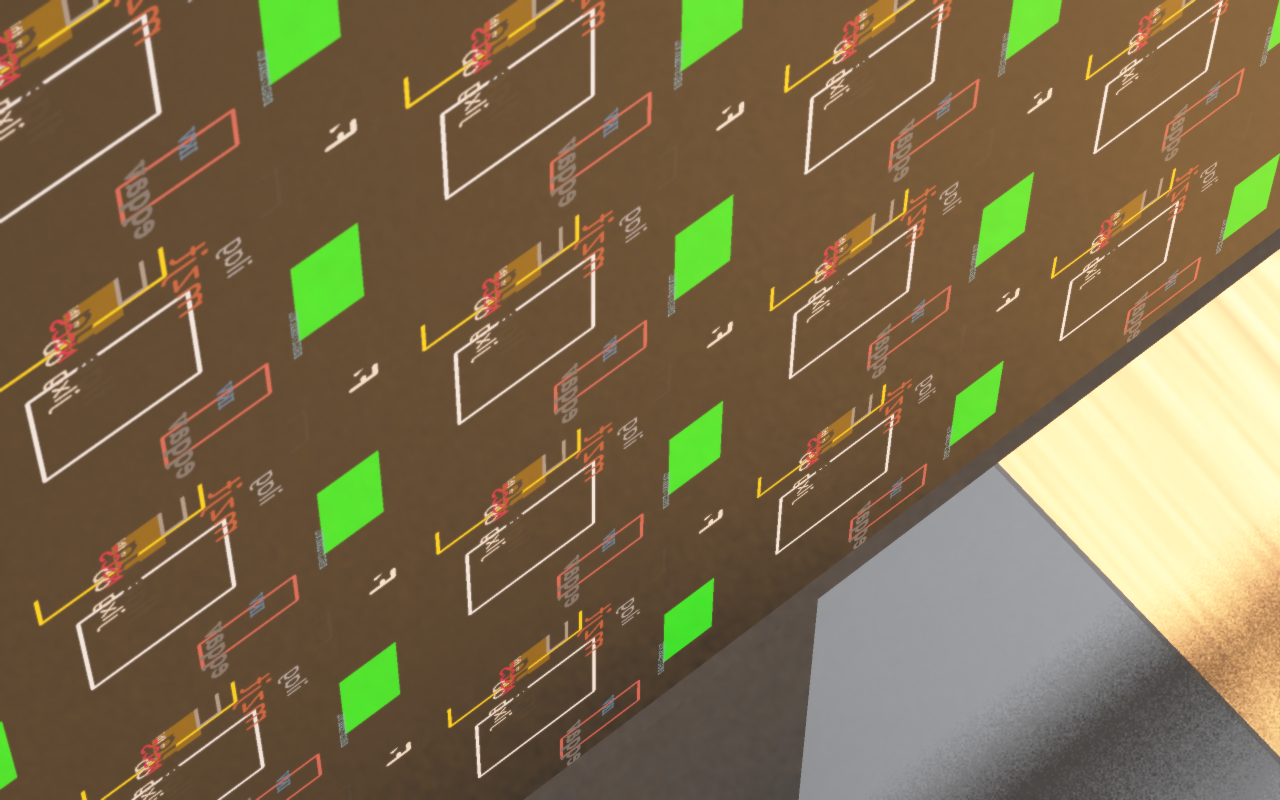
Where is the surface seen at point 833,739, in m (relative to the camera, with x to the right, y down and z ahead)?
(0.038, 0.067, 0.944)

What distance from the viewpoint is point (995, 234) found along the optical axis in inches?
29.14

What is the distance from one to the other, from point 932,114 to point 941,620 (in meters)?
0.28

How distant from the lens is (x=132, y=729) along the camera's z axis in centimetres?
65.3

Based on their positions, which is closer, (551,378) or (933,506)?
(551,378)

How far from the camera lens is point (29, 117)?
20.17 inches

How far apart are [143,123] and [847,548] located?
0.29 m

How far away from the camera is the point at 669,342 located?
2.238ft

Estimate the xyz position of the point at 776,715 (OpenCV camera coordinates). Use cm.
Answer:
(2.5, 5.8, 87.8)

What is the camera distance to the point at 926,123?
0.69 meters

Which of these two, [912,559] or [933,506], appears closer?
[933,506]

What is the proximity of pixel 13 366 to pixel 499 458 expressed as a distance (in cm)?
13.1

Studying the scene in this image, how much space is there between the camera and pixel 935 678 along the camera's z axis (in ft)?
3.12

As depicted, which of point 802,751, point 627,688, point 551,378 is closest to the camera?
point 551,378

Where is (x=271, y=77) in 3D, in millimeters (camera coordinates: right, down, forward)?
(-42, -36, 543)

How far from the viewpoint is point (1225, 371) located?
3.258 ft

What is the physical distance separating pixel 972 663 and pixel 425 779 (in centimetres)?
22.8

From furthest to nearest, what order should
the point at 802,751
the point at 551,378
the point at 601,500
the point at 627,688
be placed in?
the point at 802,751
the point at 627,688
the point at 601,500
the point at 551,378

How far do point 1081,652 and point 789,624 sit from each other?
4.90 inches

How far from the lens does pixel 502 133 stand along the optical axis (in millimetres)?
594

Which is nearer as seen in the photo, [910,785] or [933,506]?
[933,506]

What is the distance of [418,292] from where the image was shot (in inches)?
24.10
